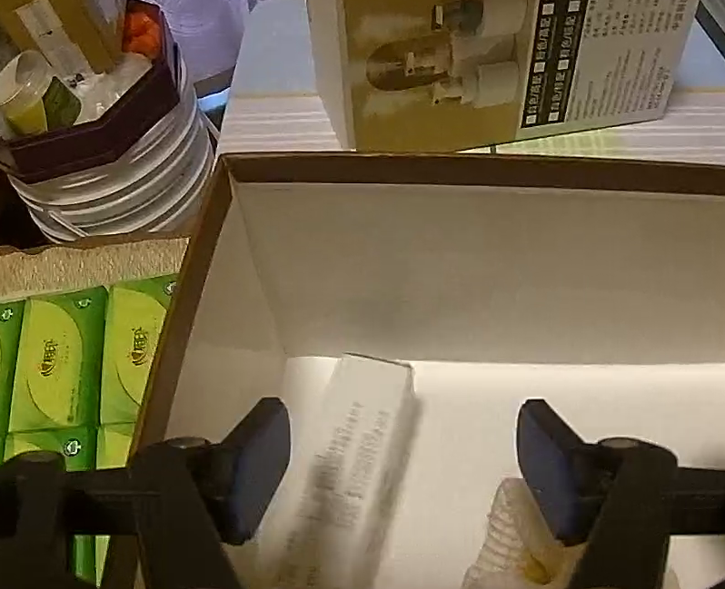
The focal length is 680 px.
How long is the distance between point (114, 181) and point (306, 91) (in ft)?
1.647

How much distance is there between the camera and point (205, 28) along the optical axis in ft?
4.283

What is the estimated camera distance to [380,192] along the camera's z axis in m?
0.190

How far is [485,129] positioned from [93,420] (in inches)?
13.32

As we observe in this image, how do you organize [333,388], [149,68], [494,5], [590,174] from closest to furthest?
[590,174]
[333,388]
[494,5]
[149,68]

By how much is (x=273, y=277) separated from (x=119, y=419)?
0.292m

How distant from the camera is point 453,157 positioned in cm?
18.1

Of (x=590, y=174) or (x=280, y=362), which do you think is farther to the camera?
(x=280, y=362)

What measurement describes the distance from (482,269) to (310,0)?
0.571 feet

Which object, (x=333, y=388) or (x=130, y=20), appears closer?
(x=333, y=388)

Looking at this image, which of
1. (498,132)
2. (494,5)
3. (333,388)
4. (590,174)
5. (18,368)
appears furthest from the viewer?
(18,368)

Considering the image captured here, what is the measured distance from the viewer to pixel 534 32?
0.276 meters

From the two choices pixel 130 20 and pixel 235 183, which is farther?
pixel 130 20

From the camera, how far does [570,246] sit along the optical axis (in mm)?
201

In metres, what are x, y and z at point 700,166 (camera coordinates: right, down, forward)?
(0.096, -0.036, 0.174)

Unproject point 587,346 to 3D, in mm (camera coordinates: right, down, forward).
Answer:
(86, 21, 250)

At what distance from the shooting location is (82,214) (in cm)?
80.5

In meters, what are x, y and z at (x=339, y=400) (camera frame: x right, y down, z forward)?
(-0.008, 0.035, 0.222)

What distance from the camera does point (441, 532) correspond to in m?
0.232

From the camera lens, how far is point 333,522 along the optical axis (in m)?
0.201

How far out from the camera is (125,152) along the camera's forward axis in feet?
2.536

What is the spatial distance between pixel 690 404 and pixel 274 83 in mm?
276

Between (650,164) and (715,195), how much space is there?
23 mm
